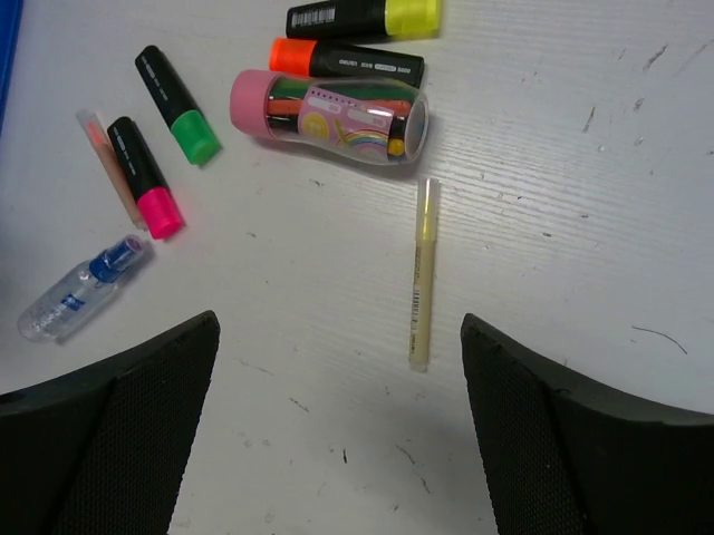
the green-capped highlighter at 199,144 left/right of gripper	left
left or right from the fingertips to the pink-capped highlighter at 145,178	left
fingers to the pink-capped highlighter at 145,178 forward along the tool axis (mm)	184
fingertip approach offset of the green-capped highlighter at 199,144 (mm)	190
